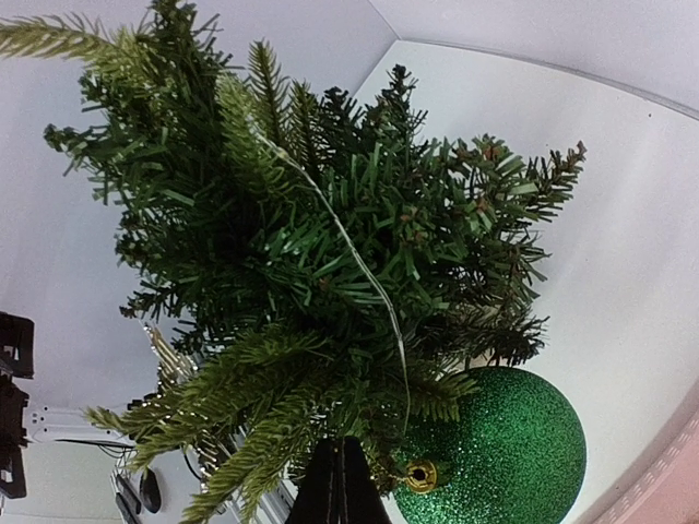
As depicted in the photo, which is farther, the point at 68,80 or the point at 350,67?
the point at 350,67

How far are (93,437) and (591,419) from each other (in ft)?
2.197

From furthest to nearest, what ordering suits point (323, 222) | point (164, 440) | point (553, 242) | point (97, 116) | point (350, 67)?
point (350, 67) → point (97, 116) → point (553, 242) → point (323, 222) → point (164, 440)

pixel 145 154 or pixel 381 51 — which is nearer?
pixel 145 154

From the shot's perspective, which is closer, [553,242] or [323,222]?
[323,222]

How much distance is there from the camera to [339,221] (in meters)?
0.127

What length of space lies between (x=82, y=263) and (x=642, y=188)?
785mm

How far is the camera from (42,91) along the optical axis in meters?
0.362

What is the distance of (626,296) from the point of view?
297mm

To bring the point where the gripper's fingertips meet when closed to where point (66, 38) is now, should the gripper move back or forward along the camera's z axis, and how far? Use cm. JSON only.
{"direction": "back", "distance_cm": 2.5}

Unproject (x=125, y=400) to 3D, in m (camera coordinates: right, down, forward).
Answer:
(-0.480, 0.304, 0.698)

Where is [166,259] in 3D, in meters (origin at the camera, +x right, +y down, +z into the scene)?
(-0.062, -0.001, 0.123)

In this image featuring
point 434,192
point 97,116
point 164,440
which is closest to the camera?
point 164,440

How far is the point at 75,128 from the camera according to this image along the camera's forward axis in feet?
1.375

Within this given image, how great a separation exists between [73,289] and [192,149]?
1.914ft

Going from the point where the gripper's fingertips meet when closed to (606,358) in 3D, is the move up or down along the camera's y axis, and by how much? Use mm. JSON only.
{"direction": "down", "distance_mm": 41}

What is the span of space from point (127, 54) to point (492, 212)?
0.406 feet

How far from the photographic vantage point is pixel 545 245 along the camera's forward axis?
0.368 meters

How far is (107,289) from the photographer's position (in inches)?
22.39

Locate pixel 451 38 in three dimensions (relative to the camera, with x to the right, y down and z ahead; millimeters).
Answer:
(187, -384, 548)

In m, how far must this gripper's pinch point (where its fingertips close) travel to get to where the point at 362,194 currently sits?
0.081

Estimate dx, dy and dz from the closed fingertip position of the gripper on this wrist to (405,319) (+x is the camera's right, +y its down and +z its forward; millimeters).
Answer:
(22, -33, 32)

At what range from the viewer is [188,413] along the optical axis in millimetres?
100

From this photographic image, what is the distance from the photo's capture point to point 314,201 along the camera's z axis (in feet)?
0.439

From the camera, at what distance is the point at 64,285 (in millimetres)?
515

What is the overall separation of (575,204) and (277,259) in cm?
36.1

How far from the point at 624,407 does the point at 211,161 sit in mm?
383
